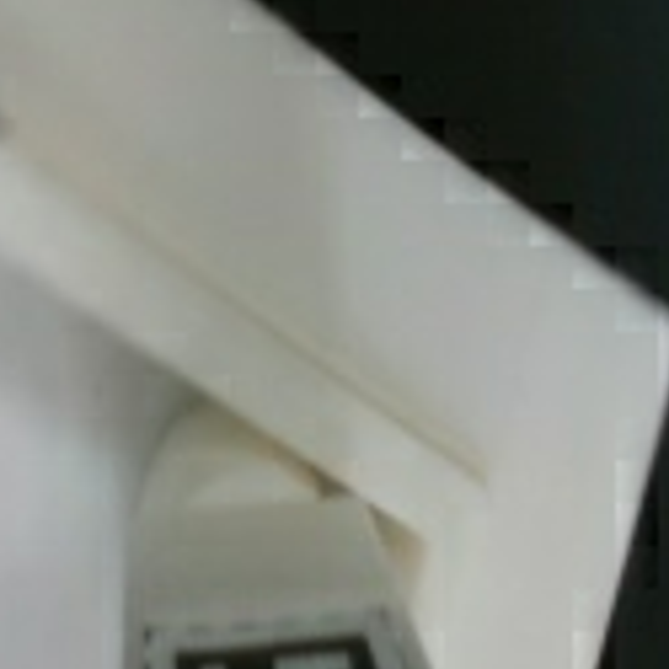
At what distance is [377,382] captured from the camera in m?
0.114

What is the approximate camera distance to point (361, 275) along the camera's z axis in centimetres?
11.3

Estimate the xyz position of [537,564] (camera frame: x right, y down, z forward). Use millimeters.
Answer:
(27, 18, 118)

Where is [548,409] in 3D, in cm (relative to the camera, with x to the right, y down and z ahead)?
(2.8, 0.6, 11.7)

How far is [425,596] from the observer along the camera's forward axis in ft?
0.383

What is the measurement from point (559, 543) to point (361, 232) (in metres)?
0.036

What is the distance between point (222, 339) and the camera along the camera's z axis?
11.1 centimetres

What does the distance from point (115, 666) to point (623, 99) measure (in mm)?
99

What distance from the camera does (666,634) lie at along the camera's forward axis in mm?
154

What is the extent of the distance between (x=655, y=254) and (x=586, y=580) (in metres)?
0.044

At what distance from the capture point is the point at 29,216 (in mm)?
106

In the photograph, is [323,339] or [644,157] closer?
[323,339]

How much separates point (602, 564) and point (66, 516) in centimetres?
8.2

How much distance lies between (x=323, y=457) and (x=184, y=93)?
33mm

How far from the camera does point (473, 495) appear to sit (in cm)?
11.7

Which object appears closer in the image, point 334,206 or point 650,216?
point 334,206

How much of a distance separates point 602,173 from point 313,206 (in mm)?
58

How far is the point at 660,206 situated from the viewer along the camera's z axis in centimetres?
14.8

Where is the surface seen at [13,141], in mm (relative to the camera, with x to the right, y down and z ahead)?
(-41, -14, 105)

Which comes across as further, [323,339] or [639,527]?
[639,527]

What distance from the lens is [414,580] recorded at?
116mm
